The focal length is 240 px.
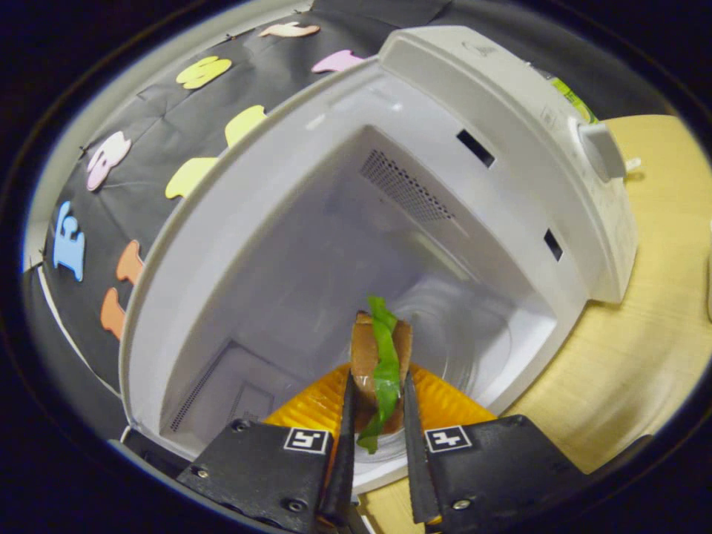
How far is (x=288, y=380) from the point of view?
1.093 ft

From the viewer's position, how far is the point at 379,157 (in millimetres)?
107

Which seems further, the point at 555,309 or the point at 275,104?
the point at 275,104

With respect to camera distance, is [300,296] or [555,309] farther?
[300,296]

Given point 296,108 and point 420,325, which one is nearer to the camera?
point 296,108

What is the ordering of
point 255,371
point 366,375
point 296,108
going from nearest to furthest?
point 296,108
point 366,375
point 255,371

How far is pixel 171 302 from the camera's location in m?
0.091

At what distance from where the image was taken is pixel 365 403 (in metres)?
0.104

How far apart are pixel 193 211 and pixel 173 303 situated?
0.169 feet

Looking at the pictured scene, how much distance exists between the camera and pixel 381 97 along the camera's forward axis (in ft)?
0.267

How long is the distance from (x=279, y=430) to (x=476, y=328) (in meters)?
0.186

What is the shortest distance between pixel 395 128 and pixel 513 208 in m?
0.071

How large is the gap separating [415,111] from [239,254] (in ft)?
0.349

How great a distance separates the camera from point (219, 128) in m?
0.434

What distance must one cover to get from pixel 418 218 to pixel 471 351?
136 mm

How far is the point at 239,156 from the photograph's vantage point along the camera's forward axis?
8.2 centimetres

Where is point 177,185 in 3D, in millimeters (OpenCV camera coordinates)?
(-430, -223, 414)

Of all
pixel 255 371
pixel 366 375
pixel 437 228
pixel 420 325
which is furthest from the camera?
pixel 255 371

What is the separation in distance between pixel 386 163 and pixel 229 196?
7.6cm

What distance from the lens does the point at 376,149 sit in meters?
0.101

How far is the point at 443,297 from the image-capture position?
0.256 meters

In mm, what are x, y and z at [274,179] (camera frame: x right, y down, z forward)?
(-34, -41, 88)

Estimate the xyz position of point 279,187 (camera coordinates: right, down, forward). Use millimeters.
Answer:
(-32, -37, 89)
